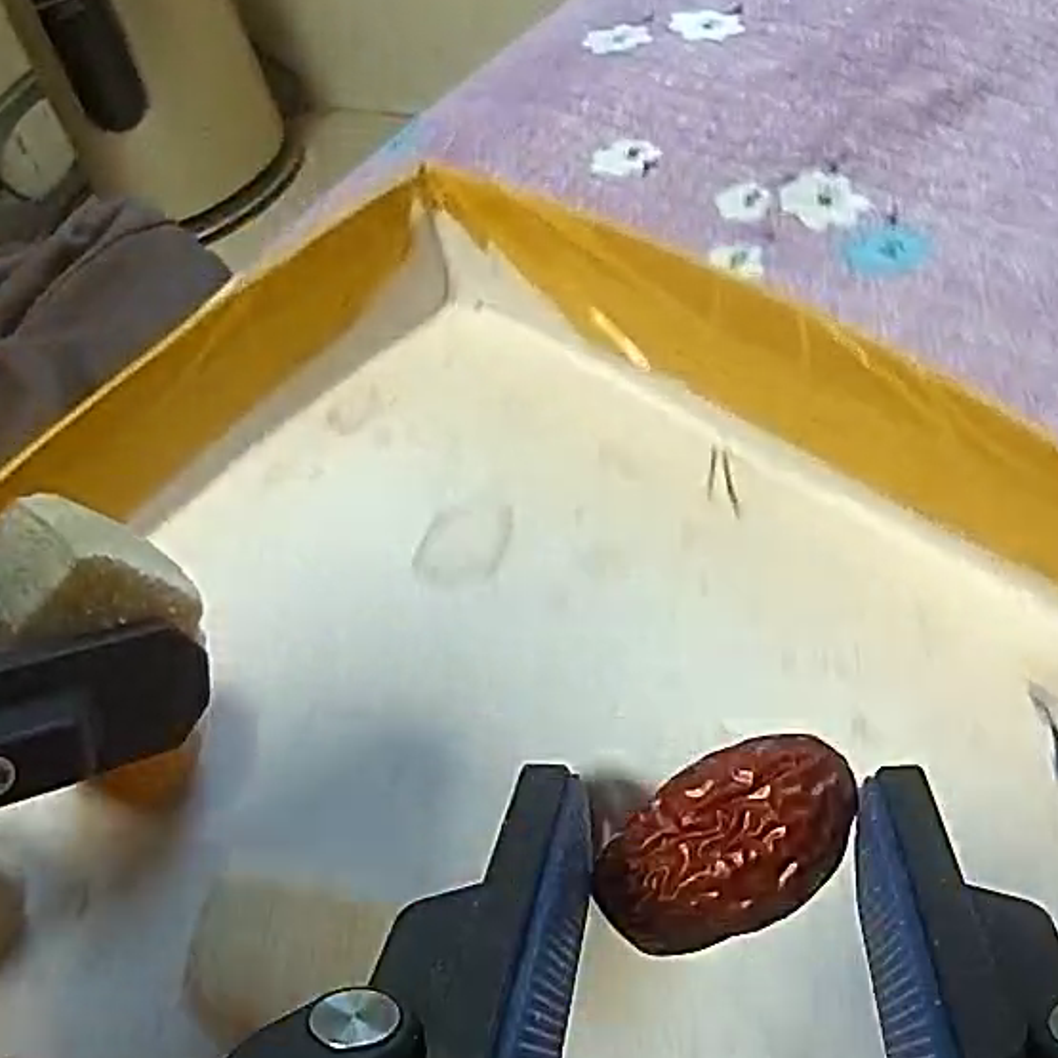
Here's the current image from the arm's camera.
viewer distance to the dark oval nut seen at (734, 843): 0.115 m
